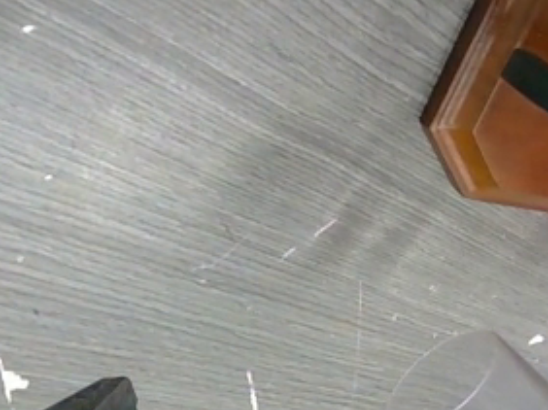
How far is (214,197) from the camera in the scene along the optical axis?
0.271 metres

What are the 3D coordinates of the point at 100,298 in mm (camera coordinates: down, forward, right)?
(33, 273, -61)

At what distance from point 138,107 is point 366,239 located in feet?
0.378

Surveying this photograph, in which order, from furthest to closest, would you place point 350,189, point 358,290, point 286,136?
point 358,290, point 350,189, point 286,136

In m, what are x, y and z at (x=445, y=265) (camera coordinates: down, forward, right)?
(0.028, 0.344, 0.079)

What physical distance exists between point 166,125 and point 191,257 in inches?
2.11

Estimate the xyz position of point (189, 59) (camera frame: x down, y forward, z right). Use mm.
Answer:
(-43, 241, -25)

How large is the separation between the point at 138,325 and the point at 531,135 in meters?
0.169

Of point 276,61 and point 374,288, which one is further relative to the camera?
point 374,288

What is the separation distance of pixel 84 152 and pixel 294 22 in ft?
0.251

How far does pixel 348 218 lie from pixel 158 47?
0.106 m

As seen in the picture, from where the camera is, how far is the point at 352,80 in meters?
0.270

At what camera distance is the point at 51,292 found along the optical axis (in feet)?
0.863

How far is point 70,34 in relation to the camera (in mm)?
223

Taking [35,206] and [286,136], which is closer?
[35,206]

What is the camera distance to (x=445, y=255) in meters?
0.341

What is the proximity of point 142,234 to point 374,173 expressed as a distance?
0.091 meters

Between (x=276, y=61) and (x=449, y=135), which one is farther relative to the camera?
(x=449, y=135)

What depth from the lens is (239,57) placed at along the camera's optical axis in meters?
0.247

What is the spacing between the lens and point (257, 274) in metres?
0.298

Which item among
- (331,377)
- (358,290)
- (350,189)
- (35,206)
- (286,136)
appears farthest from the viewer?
(331,377)

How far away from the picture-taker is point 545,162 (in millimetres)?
310

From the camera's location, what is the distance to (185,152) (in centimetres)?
25.7
